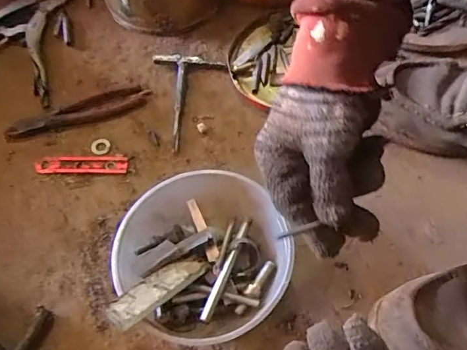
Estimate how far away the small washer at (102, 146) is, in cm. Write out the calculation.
Edges: (90, 146), (111, 146)
Physical span across the line of sight ≈ 2.6 cm
Apparent span = 111 - 90 = 21 px
Focal length ≈ 440 px
Depth = focal length · physical span / apparent span = 440 · 2.6 / 21 = 54.5 cm
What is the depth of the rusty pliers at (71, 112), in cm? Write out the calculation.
Edges: (4, 134), (151, 92)
Physical span across the line of sight ≈ 19.7 cm
Apparent span = √((151 - 4)² + (134 - 92)²) = 153 px
Depth = focal length · physical span / apparent span = 440 · 19.7 / 153 = 56.7 cm
